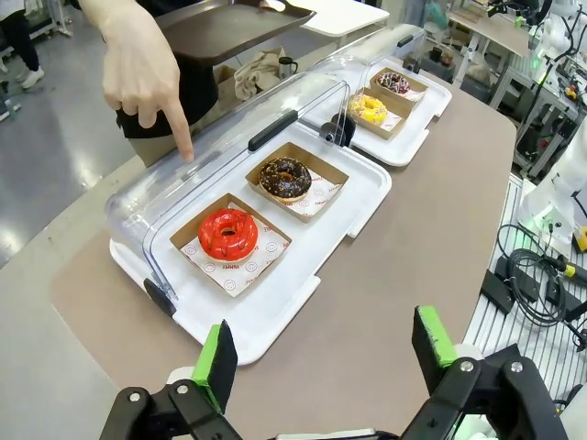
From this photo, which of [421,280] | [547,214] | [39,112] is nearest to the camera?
[421,280]

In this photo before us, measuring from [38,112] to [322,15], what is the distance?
229.3 cm

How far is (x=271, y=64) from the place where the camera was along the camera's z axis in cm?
163.4

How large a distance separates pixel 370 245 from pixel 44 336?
56.56 inches

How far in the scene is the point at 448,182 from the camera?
672mm

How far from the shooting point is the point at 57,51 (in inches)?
101.40

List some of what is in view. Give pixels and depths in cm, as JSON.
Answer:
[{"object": "red donut", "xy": [227, 235], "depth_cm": 52.6}]

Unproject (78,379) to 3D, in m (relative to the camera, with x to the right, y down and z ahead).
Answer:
(-0.884, 0.636, 1.067)

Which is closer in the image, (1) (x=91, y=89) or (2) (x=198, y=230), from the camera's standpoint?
(2) (x=198, y=230)

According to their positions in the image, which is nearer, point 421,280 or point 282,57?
point 421,280

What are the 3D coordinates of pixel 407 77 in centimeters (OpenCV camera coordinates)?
(33.1, -42.6, 85.8)

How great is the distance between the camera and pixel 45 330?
3.747 feet

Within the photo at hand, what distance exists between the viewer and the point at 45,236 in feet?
4.59

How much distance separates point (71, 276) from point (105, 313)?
0.10 metres

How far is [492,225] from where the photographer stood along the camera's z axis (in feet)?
2.03

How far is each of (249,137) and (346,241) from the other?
0.26 metres

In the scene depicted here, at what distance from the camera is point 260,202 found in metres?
0.58

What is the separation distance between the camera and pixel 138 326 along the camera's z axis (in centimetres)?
43.8
